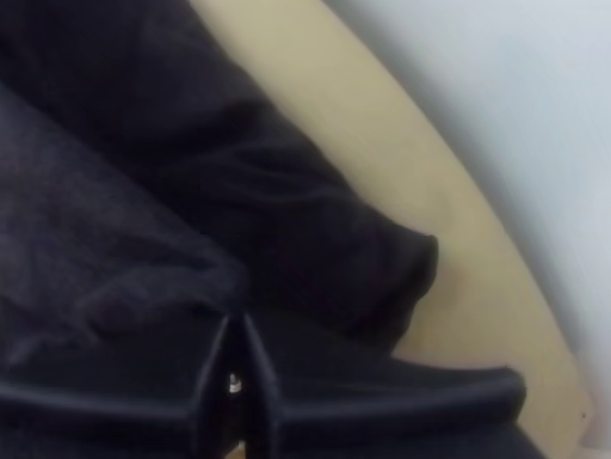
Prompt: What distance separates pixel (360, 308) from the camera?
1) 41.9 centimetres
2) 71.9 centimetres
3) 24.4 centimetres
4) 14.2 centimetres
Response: 3

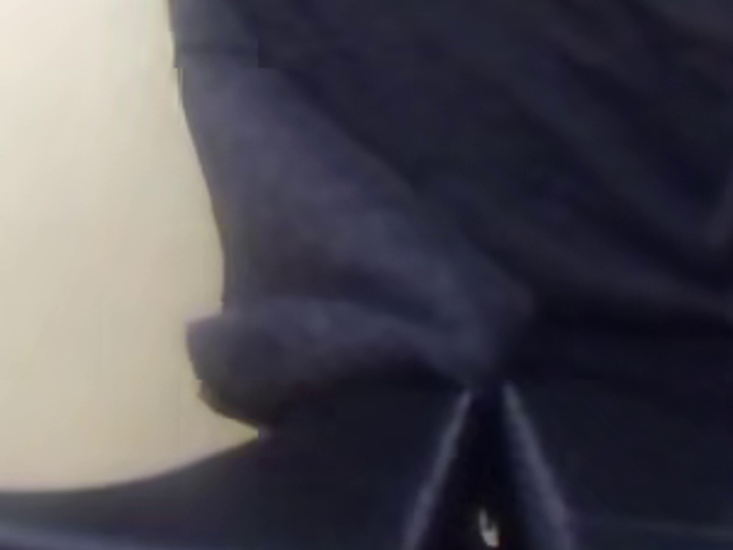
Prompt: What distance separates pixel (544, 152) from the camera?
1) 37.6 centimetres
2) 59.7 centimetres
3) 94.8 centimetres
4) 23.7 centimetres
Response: 4

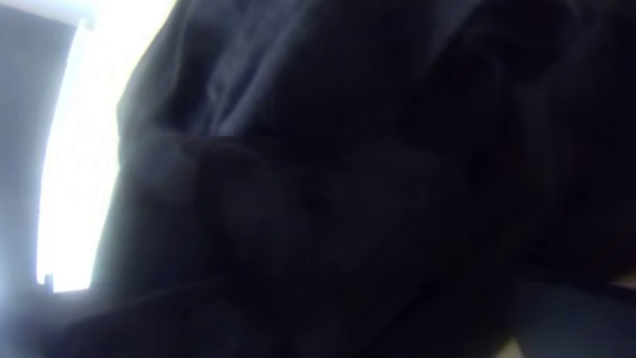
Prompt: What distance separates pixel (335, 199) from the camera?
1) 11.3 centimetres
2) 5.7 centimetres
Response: 1

